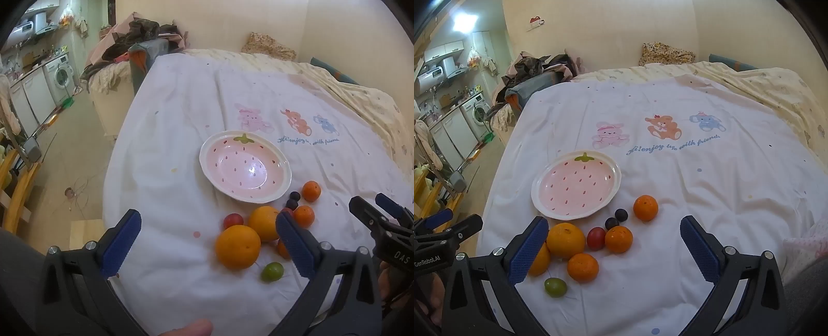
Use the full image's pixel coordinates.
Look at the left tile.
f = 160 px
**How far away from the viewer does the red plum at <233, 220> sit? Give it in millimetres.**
235

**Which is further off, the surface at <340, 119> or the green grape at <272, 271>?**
surface at <340, 119>

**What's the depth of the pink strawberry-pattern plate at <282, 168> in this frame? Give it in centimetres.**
32.8

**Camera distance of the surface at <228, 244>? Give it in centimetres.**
18.7

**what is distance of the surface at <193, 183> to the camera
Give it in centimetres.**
28.1

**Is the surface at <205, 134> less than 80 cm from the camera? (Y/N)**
Y

